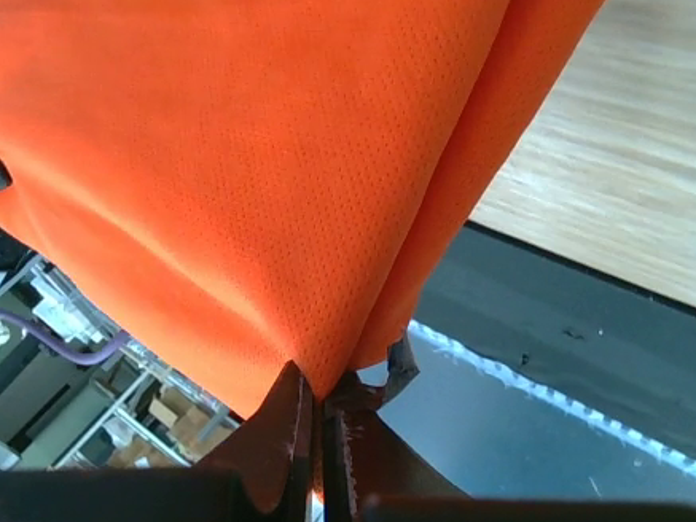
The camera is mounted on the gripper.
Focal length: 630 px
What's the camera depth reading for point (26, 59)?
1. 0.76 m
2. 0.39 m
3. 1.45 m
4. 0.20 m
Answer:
4. 0.20 m
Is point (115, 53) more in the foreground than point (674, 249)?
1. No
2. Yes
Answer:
2. Yes
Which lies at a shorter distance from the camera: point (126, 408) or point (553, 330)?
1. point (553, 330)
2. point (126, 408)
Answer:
1. point (553, 330)
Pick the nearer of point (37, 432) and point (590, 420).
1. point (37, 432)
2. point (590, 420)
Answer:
2. point (590, 420)
